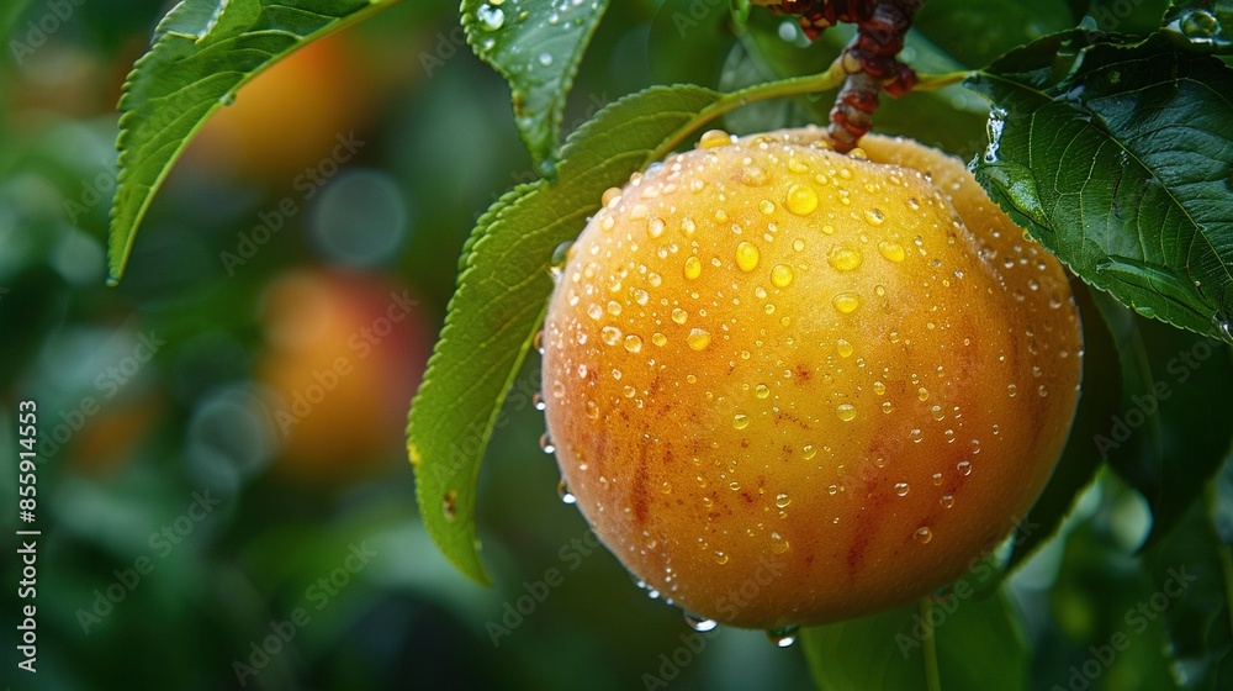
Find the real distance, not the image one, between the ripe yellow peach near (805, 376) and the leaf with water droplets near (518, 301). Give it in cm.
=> ~5.4cm
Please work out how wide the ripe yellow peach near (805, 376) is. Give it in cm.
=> It's about 7.2cm across.
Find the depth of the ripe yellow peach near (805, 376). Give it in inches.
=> Estimated at 8.5in.
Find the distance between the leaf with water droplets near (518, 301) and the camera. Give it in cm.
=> 25.1cm from the camera.
